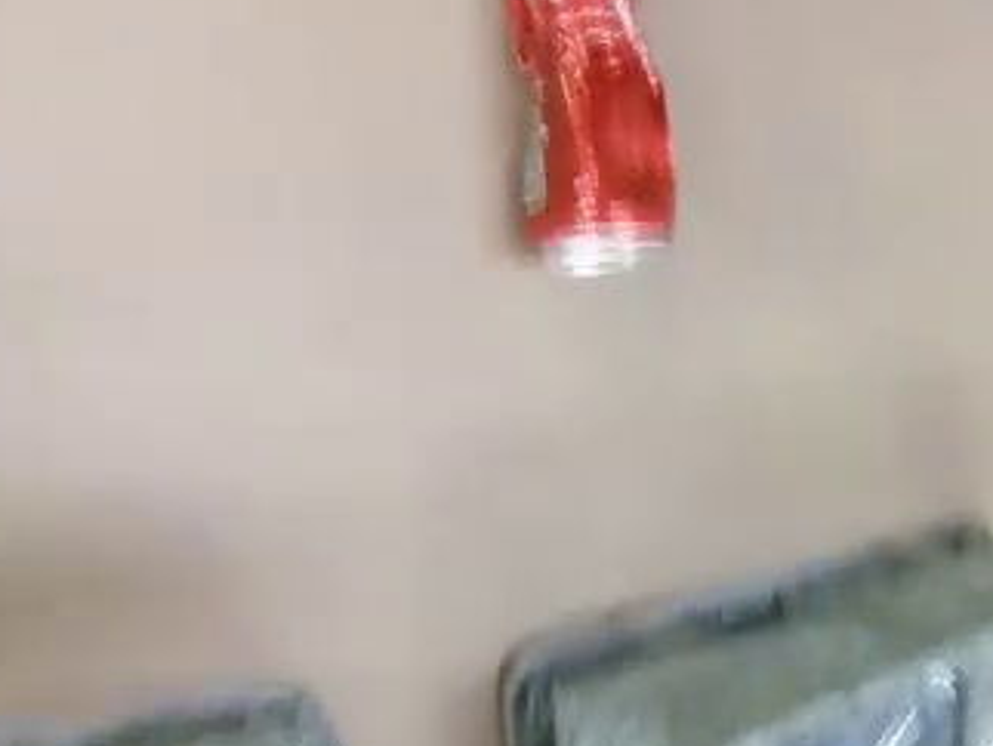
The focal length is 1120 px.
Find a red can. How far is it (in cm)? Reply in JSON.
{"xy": [602, 140], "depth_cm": 36.5}
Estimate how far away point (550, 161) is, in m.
0.371
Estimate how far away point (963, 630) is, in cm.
41.0
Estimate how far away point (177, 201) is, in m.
0.339
